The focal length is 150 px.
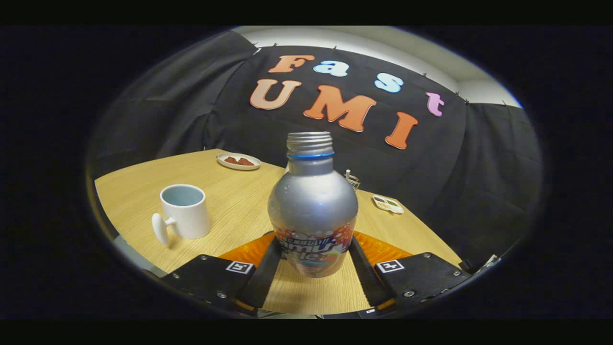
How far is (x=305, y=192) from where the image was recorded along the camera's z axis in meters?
0.092

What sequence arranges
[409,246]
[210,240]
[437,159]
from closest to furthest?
[210,240]
[409,246]
[437,159]

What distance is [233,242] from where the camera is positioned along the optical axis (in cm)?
23.0

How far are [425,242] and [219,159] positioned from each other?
943 mm

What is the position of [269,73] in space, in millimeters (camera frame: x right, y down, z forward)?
(-271, -757, 760)

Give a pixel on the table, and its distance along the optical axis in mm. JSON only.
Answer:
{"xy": [239, 197], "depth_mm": 409}

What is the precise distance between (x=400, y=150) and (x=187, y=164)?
1.081 m

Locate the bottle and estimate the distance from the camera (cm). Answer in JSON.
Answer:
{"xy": [312, 211], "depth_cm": 8.9}

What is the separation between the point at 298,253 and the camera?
0.104m

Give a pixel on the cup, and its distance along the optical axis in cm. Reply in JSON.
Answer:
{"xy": [184, 211], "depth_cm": 15.2}

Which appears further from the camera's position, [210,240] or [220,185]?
[220,185]

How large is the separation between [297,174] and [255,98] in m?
0.975

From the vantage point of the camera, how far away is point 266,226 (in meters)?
0.319

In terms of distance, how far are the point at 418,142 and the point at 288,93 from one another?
851mm

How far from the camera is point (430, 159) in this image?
2.468ft

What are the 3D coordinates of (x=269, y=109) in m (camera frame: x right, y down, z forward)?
(-0.250, -0.460, 0.833)

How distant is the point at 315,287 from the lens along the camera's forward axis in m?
0.176

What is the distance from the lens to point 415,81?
2.069 feet

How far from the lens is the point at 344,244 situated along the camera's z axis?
10.8cm
